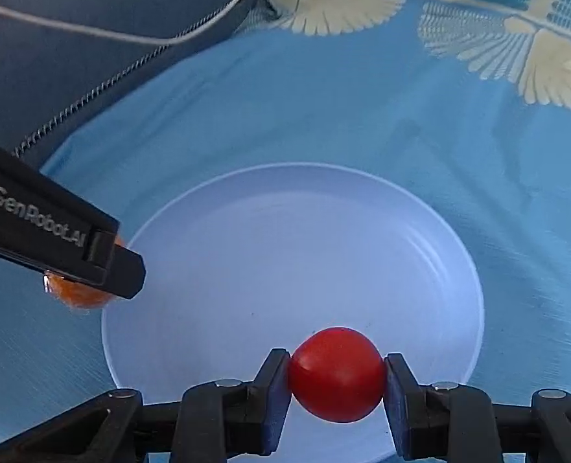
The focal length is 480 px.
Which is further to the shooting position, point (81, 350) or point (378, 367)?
point (81, 350)

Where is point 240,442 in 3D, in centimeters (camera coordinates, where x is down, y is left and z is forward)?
(4.3, 1.0, 9.2)

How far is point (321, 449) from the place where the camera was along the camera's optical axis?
0.193m

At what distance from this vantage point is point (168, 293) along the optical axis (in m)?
0.260

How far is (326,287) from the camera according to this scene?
26.0 cm

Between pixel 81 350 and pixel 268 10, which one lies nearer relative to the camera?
pixel 81 350

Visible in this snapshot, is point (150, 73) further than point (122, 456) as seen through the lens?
Yes

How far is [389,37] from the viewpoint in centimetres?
47.1

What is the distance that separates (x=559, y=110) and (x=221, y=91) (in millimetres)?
297

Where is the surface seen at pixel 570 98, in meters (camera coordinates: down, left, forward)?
(-0.125, -0.256, 0.376)

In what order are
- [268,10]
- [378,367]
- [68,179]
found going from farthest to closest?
[268,10] > [68,179] > [378,367]

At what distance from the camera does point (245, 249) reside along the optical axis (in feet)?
0.922

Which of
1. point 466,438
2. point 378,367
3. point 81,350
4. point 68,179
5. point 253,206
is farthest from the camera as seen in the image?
point 68,179

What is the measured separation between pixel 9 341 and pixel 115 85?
0.776ft

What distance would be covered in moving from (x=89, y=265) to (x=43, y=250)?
0.017 m

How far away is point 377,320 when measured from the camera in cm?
24.3

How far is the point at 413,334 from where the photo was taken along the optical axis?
0.233 m

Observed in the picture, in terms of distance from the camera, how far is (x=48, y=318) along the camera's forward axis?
262 mm

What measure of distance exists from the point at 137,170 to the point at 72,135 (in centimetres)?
7.7

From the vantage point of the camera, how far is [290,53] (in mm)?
456

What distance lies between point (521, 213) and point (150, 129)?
289 mm

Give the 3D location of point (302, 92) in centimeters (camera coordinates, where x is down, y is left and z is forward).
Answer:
(-11.7, -1.3, 39.9)

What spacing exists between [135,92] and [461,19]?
1.149ft
